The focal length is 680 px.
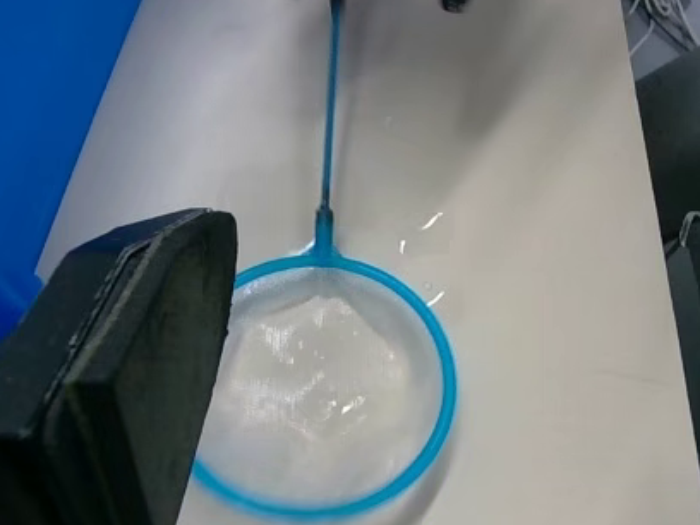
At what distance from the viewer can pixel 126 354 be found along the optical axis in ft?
0.20

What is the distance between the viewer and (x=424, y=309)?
18.4cm

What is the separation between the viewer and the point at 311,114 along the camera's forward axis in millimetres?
222

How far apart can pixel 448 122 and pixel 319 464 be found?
0.12 metres

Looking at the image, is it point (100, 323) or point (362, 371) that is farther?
point (362, 371)

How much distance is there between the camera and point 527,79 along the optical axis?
0.23 metres

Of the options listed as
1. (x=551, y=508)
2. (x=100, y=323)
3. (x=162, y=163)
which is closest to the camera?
(x=100, y=323)

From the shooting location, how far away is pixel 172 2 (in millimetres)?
251

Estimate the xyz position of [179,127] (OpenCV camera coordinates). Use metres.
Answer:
(-0.054, -0.043, 0.222)

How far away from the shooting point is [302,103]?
224 mm

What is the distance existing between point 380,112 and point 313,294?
0.07 meters

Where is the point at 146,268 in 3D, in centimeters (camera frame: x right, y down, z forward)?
(-2.1, 0.1, 7.2)

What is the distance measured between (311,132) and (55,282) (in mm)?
155

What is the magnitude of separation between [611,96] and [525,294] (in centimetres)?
8.6

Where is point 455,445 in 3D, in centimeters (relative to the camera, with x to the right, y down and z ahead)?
(2.7, 4.6, 16.8)

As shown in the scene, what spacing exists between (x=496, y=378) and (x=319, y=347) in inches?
1.89

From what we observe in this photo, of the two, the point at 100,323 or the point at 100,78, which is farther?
the point at 100,78

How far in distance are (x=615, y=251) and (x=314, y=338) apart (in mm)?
92

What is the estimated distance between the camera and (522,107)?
222mm

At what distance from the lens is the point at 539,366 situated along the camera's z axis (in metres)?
0.18

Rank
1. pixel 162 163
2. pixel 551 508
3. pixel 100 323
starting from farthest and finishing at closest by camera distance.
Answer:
pixel 162 163
pixel 551 508
pixel 100 323

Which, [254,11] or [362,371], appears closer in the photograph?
[362,371]

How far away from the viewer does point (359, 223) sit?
202 mm
